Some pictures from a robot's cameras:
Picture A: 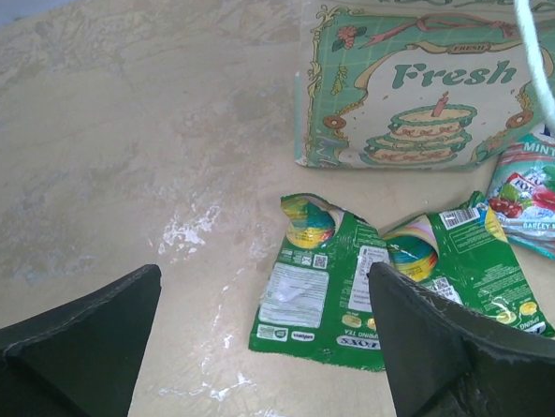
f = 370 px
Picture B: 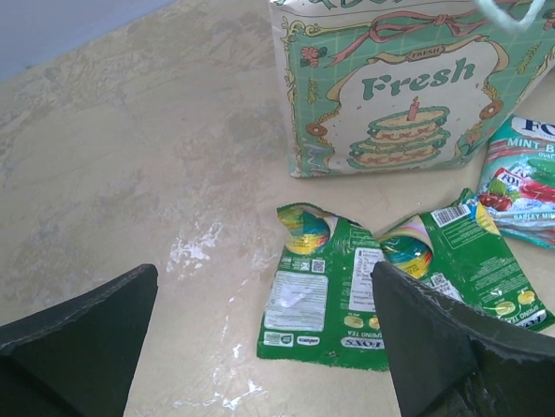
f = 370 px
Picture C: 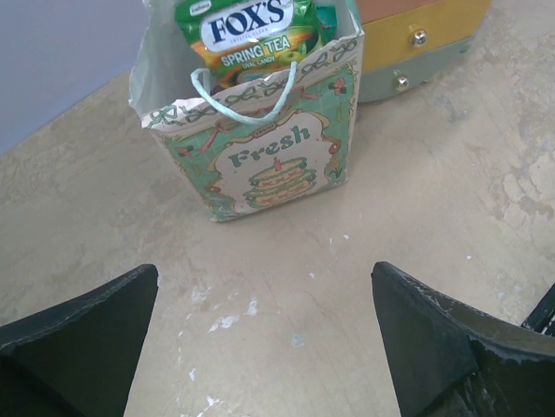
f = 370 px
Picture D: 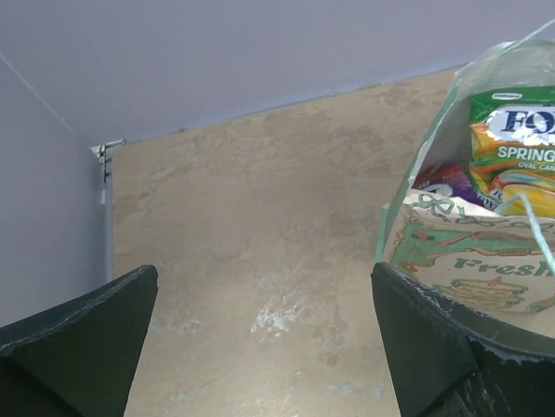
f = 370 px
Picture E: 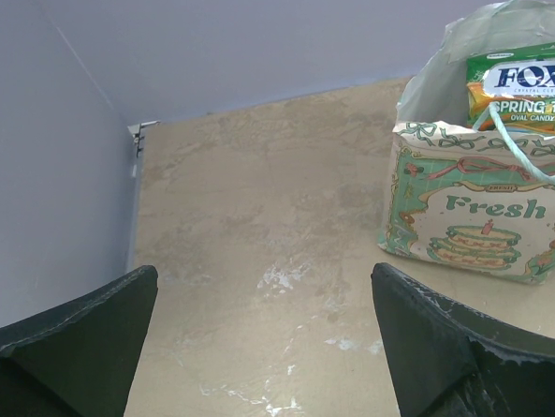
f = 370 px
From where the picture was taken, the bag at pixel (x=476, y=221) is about 13.9 inches away.
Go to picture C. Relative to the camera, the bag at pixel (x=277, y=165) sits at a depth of 15.6 inches.
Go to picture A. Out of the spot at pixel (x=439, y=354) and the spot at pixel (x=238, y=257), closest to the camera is the spot at pixel (x=439, y=354).
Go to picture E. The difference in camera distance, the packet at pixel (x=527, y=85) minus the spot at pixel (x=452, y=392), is 10.3 inches.
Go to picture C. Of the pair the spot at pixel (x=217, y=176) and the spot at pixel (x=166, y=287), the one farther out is the spot at pixel (x=166, y=287).
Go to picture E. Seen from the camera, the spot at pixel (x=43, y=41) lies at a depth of 19.9 inches.
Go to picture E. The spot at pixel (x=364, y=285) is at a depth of 19.0 inches.
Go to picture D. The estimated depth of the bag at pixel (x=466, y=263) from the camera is 12.6 inches.
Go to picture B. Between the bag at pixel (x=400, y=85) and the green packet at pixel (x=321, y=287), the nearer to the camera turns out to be the bag.
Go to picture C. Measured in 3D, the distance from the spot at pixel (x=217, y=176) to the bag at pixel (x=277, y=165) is 2.6 inches.
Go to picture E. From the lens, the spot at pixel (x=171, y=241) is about 22.1 inches away.
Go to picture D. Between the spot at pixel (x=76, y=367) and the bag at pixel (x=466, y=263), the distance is 12.5 inches.
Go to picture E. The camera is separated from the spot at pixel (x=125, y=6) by 21.0 inches.
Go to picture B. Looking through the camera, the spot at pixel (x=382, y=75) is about 9.9 inches away.
